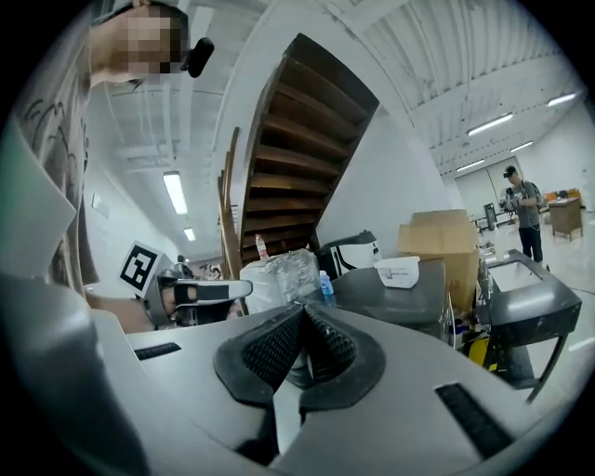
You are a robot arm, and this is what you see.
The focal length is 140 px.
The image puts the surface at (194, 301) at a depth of 0.15 m.
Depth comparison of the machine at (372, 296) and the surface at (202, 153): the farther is the surface at (202, 153).
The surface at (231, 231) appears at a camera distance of 1.66 m.
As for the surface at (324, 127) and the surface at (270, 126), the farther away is the surface at (324, 127).
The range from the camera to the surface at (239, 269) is 1.61 m.
